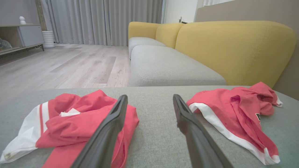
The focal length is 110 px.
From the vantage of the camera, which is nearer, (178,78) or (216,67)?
(178,78)

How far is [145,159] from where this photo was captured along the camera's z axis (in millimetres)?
179

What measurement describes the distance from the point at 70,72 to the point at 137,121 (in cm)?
154.7

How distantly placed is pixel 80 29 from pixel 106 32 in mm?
678

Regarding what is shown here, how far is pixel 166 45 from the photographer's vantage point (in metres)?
1.843

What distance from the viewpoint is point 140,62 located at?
789 millimetres

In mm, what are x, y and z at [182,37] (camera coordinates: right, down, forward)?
(400, -636, 1391)

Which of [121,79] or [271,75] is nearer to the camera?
[271,75]

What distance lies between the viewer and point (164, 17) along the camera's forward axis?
9.535ft

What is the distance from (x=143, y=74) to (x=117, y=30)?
3.129 metres

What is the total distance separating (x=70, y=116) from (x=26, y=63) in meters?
2.167

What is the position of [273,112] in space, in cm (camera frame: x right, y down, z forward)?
(32.8, 6.1, 28.7)

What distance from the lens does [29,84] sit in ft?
3.493

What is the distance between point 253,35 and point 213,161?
832mm

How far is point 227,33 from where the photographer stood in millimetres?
764

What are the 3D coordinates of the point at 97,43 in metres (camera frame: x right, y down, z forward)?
(-1.502, -1.323, 3.248)

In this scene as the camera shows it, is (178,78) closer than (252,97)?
No

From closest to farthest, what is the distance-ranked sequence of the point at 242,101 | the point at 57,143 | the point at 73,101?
the point at 57,143
the point at 73,101
the point at 242,101

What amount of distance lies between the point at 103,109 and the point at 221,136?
23.5 centimetres

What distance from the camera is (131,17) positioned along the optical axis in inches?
121.81

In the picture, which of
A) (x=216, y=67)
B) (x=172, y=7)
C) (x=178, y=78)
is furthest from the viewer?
(x=172, y=7)

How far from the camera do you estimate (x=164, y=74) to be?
0.617m

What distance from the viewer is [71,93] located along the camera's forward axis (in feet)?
1.125
